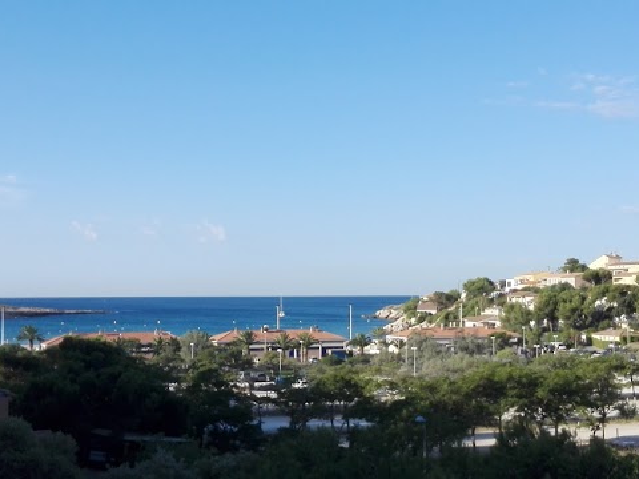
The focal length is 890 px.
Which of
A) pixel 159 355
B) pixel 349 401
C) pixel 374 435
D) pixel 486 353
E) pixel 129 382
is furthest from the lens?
pixel 486 353

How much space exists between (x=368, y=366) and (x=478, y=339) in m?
16.5

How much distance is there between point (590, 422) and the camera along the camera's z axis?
90.5 ft

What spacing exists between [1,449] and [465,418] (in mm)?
18397

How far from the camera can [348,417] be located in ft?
88.7

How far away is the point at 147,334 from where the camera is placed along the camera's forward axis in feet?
228

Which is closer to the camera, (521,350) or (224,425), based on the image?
(224,425)

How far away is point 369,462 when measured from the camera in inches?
373

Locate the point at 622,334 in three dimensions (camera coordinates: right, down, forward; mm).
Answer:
(21459, 6752, 64013)

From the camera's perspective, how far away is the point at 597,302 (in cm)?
7295

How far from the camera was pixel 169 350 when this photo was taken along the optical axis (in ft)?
181

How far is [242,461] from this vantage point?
1123 centimetres

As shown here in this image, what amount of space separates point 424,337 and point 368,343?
7.73 metres

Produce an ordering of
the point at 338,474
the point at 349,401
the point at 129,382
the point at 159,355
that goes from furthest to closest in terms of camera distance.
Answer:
the point at 159,355, the point at 349,401, the point at 129,382, the point at 338,474

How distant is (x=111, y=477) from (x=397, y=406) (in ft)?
53.7

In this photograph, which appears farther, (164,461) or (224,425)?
(224,425)

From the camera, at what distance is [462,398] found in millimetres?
27502

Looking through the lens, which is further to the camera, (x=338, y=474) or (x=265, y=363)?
(x=265, y=363)

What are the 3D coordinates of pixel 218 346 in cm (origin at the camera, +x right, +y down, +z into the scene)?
(-691, 737, 6120)

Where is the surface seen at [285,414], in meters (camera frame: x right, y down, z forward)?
(-1.28, 6.62, 33.73)

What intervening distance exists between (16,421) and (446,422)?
529 inches

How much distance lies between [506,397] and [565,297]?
47.1 m

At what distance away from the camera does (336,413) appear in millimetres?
31985
